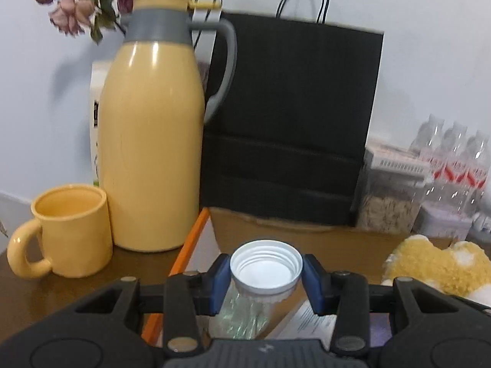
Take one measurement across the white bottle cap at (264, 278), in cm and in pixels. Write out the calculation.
Physical size: about 3.1 cm
Opposite edges: (262, 301), (269, 239)
Apparent size = sqrt((269 - 262)^2 + (301 - 239)^2) = 62 px
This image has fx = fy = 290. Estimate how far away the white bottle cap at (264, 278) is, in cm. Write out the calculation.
Depth = focal length * physical size / apparent size = 290 * 3.1 / 62 = 14.5 cm
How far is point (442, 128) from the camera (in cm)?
50.3
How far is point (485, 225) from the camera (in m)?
0.511
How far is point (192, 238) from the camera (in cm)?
25.4
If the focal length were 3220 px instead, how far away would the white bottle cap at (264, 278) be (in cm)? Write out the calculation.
Depth = focal length * physical size / apparent size = 3220 * 3.1 / 62 = 161.0 cm
